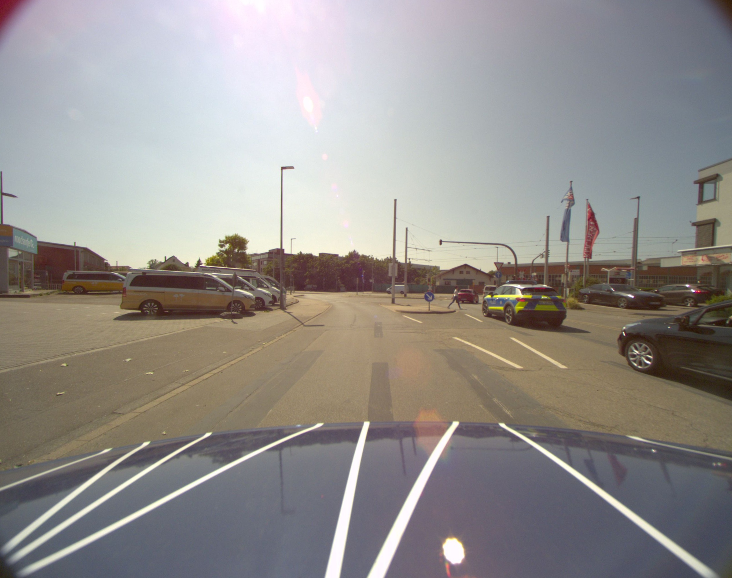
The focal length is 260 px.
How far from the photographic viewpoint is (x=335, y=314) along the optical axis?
16.1 meters

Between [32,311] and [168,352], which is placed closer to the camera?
[168,352]

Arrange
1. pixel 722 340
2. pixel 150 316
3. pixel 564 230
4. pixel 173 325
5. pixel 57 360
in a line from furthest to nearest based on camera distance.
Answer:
1. pixel 564 230
2. pixel 150 316
3. pixel 173 325
4. pixel 57 360
5. pixel 722 340

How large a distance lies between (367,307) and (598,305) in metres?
16.6

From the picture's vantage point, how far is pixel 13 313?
10916mm

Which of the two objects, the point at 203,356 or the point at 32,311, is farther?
the point at 32,311

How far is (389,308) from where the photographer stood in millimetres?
19653

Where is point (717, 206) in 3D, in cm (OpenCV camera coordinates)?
(2724, -635, 2020)

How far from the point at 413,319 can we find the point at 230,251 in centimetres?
5831

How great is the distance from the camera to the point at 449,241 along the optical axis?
29.1 m

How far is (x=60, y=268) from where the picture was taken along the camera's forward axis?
147 ft

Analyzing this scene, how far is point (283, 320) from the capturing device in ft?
40.5

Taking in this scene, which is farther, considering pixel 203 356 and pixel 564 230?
pixel 564 230

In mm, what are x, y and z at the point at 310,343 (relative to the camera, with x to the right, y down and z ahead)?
(-1756, 1710, 8317)

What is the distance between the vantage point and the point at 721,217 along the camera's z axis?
19.9 meters

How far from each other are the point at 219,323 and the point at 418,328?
8039 millimetres

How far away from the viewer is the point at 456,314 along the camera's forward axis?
1491cm

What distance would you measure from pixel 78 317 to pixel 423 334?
1370cm

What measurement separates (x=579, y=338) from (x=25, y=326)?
704 inches

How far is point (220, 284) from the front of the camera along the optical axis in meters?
12.2

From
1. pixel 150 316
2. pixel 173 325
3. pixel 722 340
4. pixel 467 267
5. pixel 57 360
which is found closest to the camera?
pixel 722 340

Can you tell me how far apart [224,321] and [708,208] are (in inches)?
1396

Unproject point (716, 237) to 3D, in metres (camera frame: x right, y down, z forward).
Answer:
(27.18, -3.96, 20.17)
